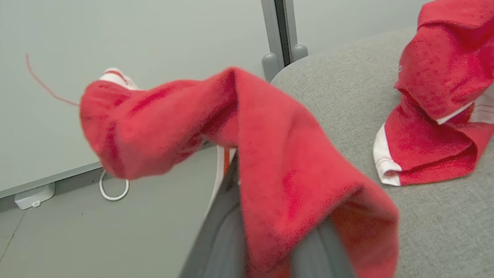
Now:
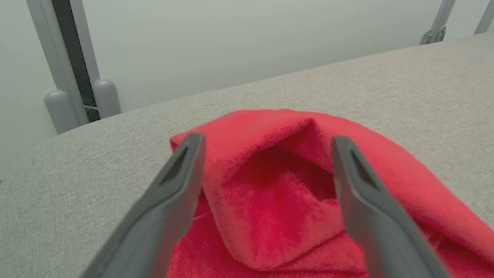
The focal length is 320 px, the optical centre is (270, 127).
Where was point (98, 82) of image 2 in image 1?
[295, 47]
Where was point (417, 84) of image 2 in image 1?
out of view
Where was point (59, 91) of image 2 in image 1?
[271, 54]
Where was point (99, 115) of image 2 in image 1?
hidden
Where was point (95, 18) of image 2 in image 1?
out of view
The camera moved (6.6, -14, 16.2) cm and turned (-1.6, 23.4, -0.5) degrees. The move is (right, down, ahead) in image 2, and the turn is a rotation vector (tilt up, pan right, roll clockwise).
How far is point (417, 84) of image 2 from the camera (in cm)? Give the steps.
In image 1: out of view, so can't triangulate
Estimated depth ≈ 44.1 cm
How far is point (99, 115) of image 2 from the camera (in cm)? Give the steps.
In image 1: hidden, so can't triangulate
Estimated depth ≈ 63.7 cm
